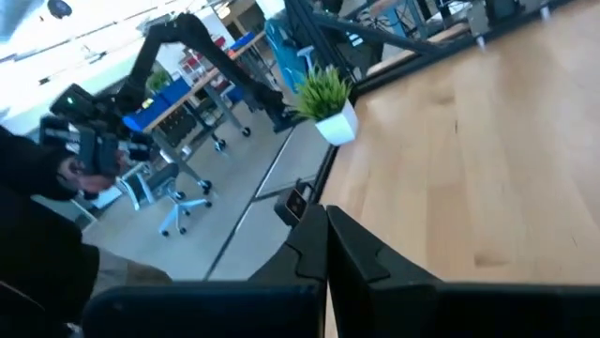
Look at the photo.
i need the depth for the surface at column 193, row 106
[1] 1.70 meters
[2] 4.10 meters
[3] 2.64 meters
[4] 1.10 meters
Answer: 2
i need the depth for the surface at column 142, row 118
[1] 5.65 meters
[2] 9.60 meters
[3] 1.96 meters
[4] 3.32 meters
Answer: 4
i need the depth for the surface at column 490, row 202
[1] 1.46 meters
[2] 0.33 meters
[3] 0.89 meters
[4] 0.54 meters
Answer: 2
i need the depth for the surface at column 168, row 115
[1] 14.05 meters
[2] 7.24 meters
[3] 3.73 meters
Answer: 3
i need the depth for the surface at column 572, row 157
[1] 0.14 meters
[2] 0.03 meters
[3] 0.07 meters
[4] 0.31 meters
Answer: 4
i need the depth for the surface at column 396, row 42
[1] 0.69 meters
[2] 1.52 meters
[3] 1.03 meters
Answer: 1
camera to the surface at column 471, row 186 distance pls
[1] 2.10 meters
[2] 1.17 meters
[3] 0.36 meters
[4] 0.65 meters
Answer: 3
